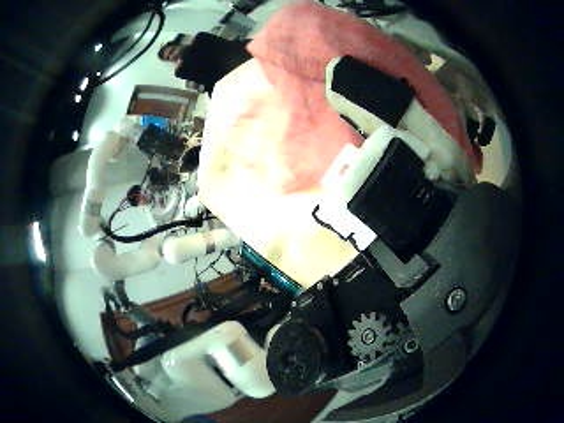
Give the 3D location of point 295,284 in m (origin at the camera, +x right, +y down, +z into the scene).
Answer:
(0.059, 0.261, 0.414)

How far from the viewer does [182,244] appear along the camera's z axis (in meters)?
0.41

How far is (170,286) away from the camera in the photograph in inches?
47.25

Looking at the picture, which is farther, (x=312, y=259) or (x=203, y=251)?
(x=203, y=251)

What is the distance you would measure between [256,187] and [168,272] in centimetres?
195.0

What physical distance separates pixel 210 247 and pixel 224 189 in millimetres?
249

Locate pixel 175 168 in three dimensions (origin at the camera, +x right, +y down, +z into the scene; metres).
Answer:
(-0.323, -0.125, 0.344)

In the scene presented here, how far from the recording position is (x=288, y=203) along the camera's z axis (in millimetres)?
342

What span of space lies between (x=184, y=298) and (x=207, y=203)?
4.541 ft

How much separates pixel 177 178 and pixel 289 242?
1.277ft

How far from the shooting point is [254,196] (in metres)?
0.42

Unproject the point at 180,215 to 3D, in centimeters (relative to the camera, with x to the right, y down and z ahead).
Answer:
(-118.0, 9.5, 139.3)

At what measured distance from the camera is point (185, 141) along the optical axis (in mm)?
359

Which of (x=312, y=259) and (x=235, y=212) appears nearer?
(x=312, y=259)

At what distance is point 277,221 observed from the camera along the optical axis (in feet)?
1.22

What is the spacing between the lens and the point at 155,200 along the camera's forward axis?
1127mm

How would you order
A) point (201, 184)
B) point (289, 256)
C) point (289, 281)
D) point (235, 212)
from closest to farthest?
point (289, 256) < point (289, 281) < point (235, 212) < point (201, 184)

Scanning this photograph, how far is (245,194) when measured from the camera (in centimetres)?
45.2

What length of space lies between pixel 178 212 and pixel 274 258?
153.3cm

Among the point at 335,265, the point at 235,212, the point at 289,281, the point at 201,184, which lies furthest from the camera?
the point at 201,184

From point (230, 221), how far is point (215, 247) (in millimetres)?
125

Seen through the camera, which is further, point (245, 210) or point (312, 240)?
point (245, 210)

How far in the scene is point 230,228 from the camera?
1.808 feet
